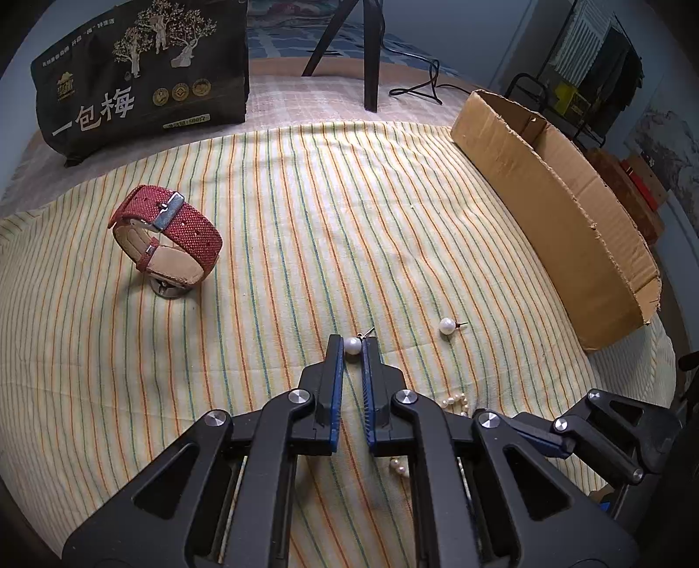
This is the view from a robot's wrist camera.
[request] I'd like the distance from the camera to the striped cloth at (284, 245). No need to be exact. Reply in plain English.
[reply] About 0.15 metres from the camera.
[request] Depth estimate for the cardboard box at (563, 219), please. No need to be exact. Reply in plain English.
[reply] It's roughly 0.15 metres from the lens.
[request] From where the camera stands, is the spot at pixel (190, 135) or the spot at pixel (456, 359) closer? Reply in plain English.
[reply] Should be the spot at pixel (456, 359).
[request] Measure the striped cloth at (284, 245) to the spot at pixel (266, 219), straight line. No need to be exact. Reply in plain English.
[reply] Around 0.02 metres, point to point.
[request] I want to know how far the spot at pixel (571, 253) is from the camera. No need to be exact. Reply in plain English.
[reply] The camera is 0.15 metres from the spot at pixel (571, 253).
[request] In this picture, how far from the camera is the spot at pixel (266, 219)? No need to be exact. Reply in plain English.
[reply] I'd estimate 0.15 metres.
